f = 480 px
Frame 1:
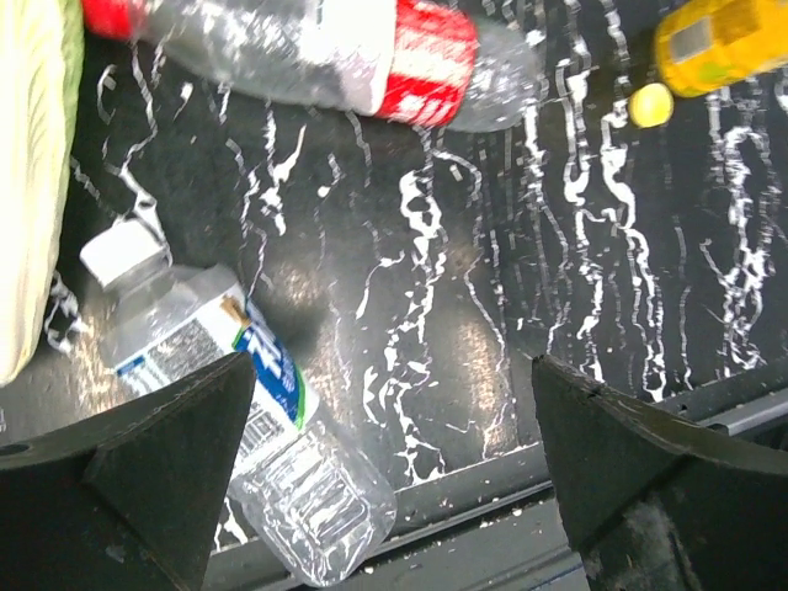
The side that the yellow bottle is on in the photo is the right.
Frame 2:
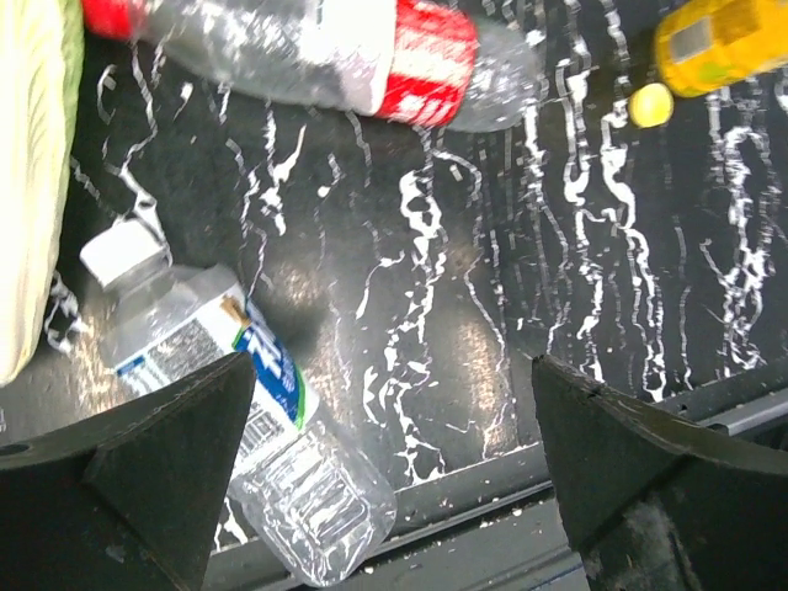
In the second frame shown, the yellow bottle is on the right.
